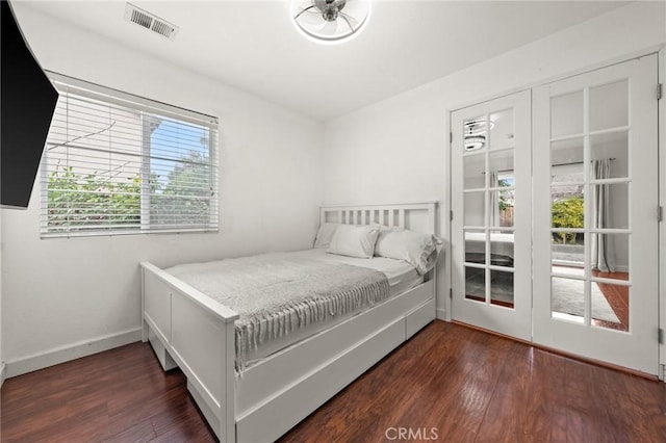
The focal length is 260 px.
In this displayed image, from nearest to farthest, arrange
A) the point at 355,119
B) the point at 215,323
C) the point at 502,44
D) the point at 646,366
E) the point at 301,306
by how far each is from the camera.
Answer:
the point at 215,323 < the point at 301,306 < the point at 646,366 < the point at 502,44 < the point at 355,119

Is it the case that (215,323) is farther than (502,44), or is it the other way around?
(502,44)

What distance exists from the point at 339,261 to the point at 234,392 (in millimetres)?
1443

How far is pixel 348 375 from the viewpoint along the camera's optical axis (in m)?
1.52

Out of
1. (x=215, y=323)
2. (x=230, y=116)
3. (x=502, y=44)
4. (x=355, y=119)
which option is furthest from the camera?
(x=355, y=119)

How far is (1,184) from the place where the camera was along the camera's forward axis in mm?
741

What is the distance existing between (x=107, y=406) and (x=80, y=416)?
0.10 metres

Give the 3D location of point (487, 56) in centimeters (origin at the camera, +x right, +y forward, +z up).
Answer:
(133, 221, 142)

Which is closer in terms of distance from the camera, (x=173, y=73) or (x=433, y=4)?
(x=433, y=4)

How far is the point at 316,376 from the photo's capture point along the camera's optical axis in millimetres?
1322

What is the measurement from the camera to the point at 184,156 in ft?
7.81

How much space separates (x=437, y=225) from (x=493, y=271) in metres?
0.64

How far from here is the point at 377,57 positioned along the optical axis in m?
2.20

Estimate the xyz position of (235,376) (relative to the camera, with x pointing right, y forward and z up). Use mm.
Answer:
(-382, 1006, -611)

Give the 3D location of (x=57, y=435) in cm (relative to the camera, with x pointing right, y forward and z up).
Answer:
(-128, 119, -99)

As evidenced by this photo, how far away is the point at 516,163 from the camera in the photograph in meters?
2.13

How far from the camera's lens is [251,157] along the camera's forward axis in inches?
112

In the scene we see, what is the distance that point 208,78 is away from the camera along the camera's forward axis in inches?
98.0

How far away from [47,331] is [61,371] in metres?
0.30

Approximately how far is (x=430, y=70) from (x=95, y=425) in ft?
11.1

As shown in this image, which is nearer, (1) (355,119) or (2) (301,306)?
(2) (301,306)

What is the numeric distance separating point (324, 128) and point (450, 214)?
85.8 inches

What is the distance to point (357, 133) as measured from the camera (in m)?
3.29
